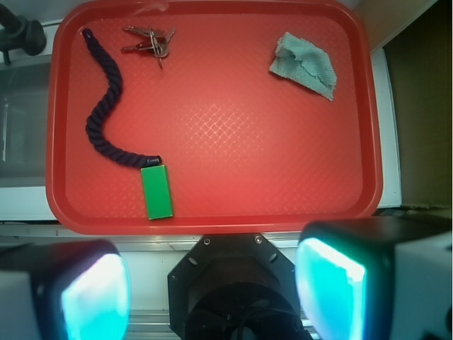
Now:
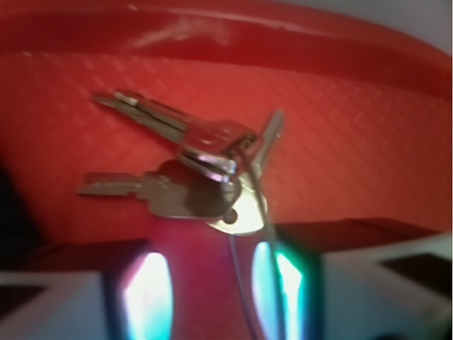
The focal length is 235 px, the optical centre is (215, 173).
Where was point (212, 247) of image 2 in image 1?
[155, 62]
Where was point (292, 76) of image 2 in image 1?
[178, 15]
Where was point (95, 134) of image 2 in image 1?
[124, 38]
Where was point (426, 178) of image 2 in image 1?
[226, 40]
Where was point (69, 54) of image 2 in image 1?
[115, 18]
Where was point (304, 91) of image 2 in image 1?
[182, 19]
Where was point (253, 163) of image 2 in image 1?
[165, 40]
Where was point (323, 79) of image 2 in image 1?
[188, 15]
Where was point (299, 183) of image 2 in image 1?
[179, 44]
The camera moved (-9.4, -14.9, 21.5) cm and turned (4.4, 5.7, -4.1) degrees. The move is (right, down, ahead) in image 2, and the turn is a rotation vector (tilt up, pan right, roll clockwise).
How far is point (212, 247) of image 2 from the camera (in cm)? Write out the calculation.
Match in image 1: (155, 62)
Lens distortion: small
With the camera's turn undone = (155, 62) rotated by (-4.4, -5.7, 4.1) degrees = (139, 76)
Shift in y = 76 − 247 = -171 px
Pixels from centre = 76 − 173 = -97 px
Depth = (focal length × move down − pixels from centre × move ahead) / shift = (235 × (-14.9) − (-97) × 21.5) / (-171) = (-3501.5 − (-2085.5)) / (-171) = -1416 / (-171) = 8.3 cm
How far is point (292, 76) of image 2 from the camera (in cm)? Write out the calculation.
Match in image 1: (178, 15)
Lens distortion: too large to triangulate
Depth ≈ 9.0 cm
